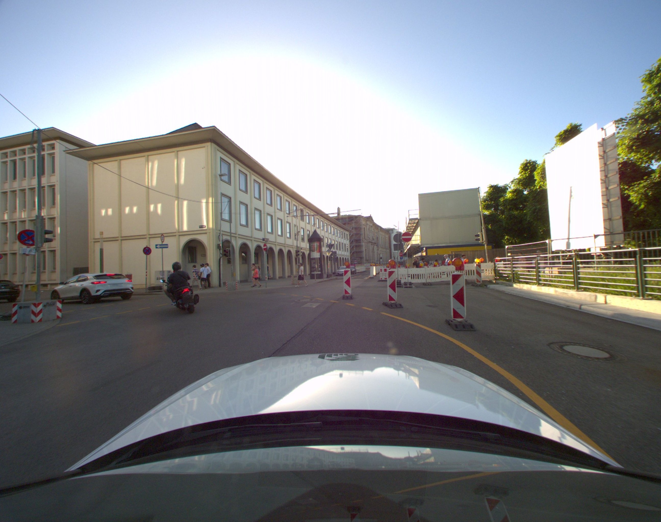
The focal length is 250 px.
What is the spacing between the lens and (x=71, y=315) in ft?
27.5

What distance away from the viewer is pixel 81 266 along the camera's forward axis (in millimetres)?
25946

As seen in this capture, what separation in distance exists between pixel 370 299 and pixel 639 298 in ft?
22.9

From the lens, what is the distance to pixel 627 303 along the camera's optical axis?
6226 mm

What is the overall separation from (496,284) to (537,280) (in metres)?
2.85

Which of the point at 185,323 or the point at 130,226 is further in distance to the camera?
the point at 130,226

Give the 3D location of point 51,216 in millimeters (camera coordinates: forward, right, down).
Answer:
(24566, -28177, -4239)

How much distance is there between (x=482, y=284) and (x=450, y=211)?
1468cm

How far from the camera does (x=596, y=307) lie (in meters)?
6.43

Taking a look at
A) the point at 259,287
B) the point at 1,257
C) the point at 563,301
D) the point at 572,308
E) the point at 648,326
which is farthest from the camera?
the point at 1,257

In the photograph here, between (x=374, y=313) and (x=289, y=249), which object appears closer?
(x=374, y=313)

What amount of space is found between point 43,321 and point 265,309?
659 centimetres

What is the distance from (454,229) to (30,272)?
43.7 metres

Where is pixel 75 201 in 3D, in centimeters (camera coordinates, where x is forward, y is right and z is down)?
(2566, -2693, -593)

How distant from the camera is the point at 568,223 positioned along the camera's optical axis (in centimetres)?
1146

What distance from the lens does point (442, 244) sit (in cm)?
2631

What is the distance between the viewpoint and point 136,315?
7.93 metres

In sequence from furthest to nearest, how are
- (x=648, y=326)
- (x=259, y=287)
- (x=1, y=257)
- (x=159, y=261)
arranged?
(x=1, y=257) > (x=159, y=261) > (x=259, y=287) > (x=648, y=326)

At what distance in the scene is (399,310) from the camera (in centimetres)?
752

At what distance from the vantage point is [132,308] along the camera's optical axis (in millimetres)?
9603

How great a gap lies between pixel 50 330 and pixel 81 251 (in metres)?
27.6

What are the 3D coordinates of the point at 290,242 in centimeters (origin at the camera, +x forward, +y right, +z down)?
(3337, -606, -234)

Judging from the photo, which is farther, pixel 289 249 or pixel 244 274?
pixel 289 249
